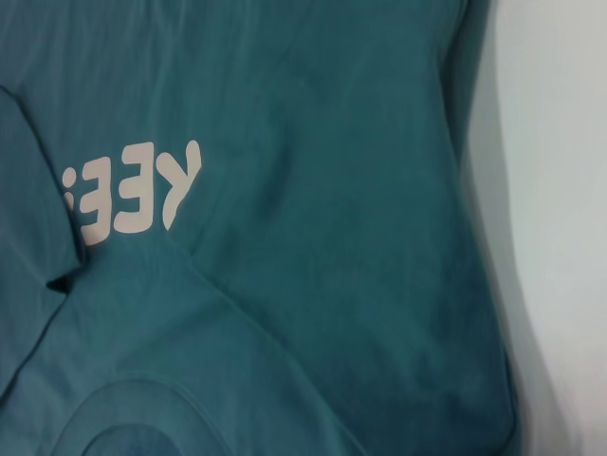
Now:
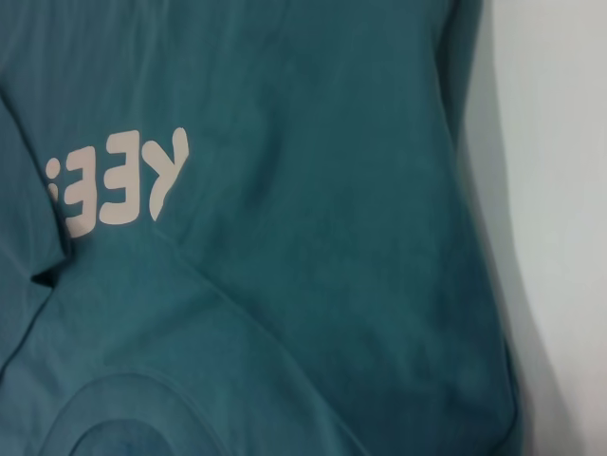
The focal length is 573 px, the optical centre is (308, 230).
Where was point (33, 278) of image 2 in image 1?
[48, 284]
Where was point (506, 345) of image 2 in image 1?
[507, 356]
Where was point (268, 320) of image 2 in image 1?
[276, 328]
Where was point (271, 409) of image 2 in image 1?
[277, 416]
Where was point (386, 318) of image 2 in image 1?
[390, 328]
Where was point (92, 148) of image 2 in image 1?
[108, 159]
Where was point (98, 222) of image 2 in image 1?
[112, 231]
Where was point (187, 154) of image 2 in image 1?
[200, 166]
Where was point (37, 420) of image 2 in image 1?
[49, 423]
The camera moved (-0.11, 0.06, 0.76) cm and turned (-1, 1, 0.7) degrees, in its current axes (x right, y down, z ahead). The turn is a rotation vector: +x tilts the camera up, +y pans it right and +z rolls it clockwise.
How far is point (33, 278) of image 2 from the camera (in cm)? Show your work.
In image 1: (48, 284)
Lens distortion: small
Corrected for the turn = (48, 284) rotated by (1, -1, -0.7) degrees = (37, 278)
Disparity in x = 37 - 33 = 4 px, too small to triangulate
Depth by eye ≈ 37.5 cm
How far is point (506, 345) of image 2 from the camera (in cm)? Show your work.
In image 1: (507, 356)
Lens distortion: small
Corrected for the turn = (507, 356) rotated by (1, -1, -0.7) degrees = (497, 342)
Disparity in x = 497 - 506 = -9 px, too small to triangulate
Depth by eye ≈ 20.4 cm
